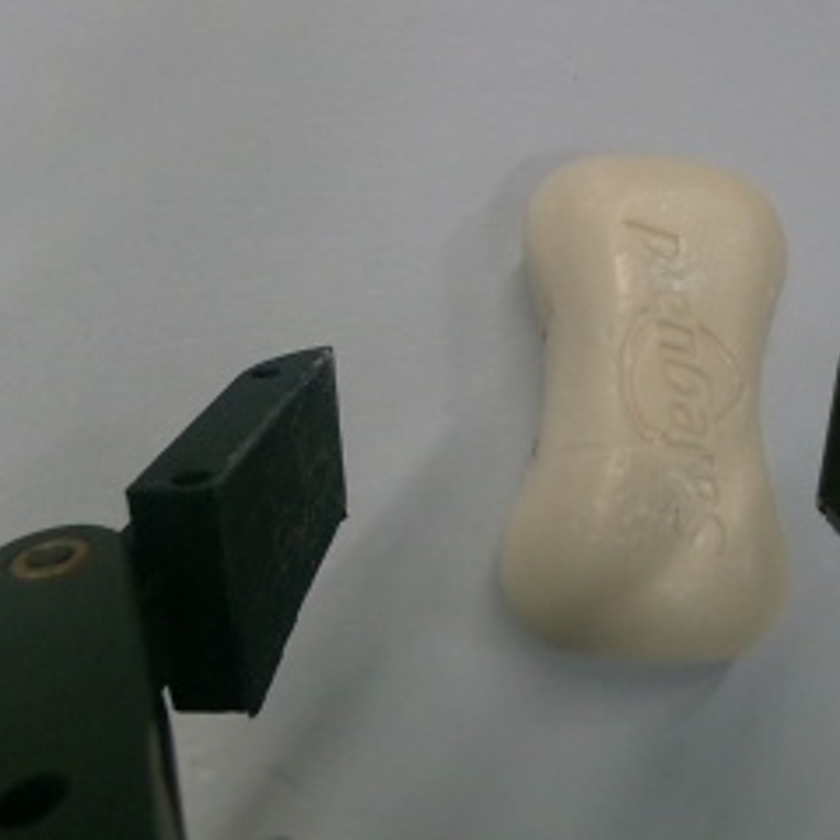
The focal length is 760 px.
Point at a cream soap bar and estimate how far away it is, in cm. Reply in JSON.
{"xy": [652, 411], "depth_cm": 13.0}
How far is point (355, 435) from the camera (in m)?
0.152
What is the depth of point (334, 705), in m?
0.141
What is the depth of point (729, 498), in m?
0.128
